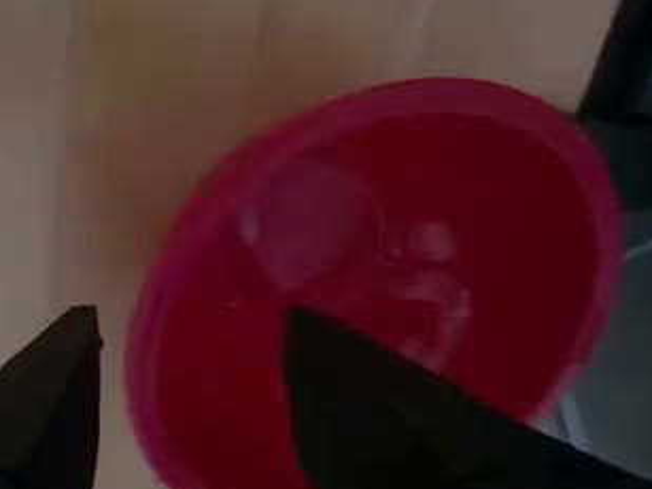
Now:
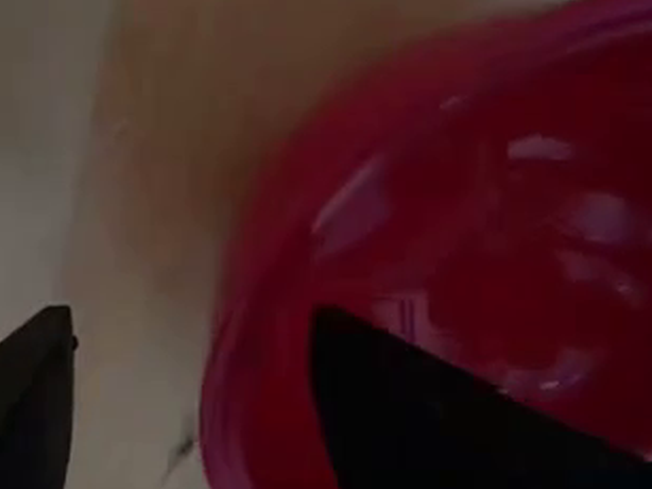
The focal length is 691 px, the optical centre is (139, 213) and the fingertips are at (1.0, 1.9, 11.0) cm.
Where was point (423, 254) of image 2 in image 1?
[305, 269]
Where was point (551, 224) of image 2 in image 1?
[398, 248]
